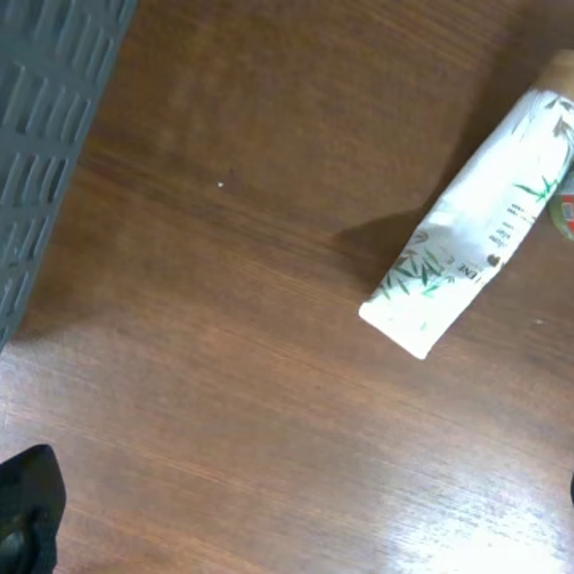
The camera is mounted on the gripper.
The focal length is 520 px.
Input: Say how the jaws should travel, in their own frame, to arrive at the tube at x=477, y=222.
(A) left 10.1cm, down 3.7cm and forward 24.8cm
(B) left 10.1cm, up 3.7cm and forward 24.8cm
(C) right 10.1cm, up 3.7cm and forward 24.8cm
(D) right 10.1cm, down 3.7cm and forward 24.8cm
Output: D
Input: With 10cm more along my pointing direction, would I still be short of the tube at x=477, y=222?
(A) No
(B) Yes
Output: B
